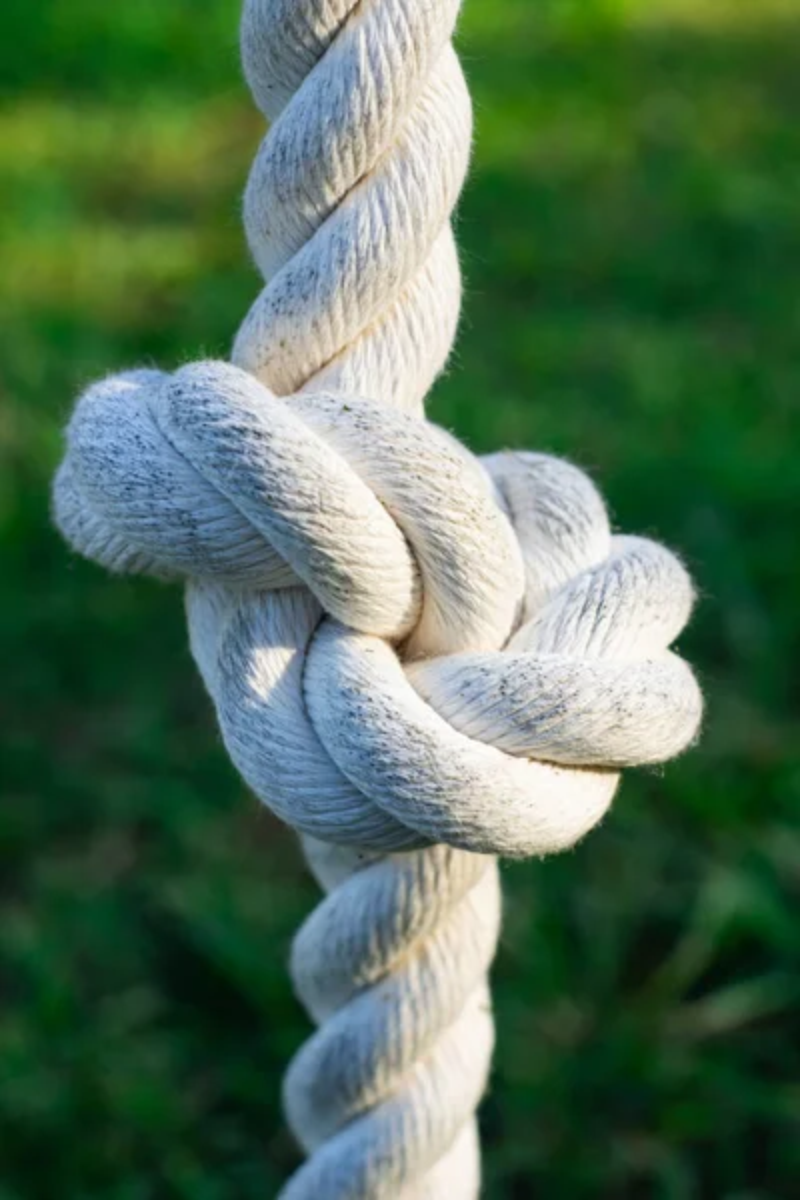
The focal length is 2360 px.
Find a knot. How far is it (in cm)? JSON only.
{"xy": [393, 615], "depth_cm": 42.2}
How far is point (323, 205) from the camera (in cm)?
43.0
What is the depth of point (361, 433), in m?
0.41
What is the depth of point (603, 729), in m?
0.41
